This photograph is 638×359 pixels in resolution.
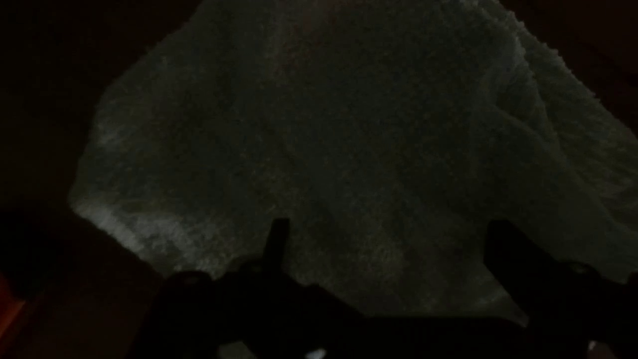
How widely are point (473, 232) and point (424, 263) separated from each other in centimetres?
2.6

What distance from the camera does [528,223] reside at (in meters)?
0.153

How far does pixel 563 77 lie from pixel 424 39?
0.056 m

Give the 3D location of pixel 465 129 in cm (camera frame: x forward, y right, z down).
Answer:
(14.9, 5.9, -2.1)

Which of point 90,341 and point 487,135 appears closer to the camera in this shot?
point 487,135

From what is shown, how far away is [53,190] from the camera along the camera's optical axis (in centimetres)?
17.6

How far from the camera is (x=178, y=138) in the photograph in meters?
0.160

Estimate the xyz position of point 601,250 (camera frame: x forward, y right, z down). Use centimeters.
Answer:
(14.5, 11.2, 2.7)

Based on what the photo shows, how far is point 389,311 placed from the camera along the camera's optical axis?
0.579 feet

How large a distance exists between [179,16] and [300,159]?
76mm

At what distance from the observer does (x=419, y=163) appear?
0.156 meters

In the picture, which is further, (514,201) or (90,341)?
(90,341)

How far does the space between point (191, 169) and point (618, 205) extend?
0.181 metres

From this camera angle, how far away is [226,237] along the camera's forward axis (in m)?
0.175

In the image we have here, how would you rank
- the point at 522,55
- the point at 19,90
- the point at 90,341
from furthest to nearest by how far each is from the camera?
the point at 90,341 > the point at 19,90 > the point at 522,55

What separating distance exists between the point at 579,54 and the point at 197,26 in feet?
0.500

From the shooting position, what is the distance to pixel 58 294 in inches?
7.75

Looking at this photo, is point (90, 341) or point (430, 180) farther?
point (90, 341)

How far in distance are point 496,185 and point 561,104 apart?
40 mm

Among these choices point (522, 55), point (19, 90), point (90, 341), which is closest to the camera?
point (522, 55)

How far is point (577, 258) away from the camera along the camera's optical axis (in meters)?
0.148

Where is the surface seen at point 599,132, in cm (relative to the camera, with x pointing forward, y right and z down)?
(14.6, 11.1, -2.0)

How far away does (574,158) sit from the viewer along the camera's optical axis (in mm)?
149
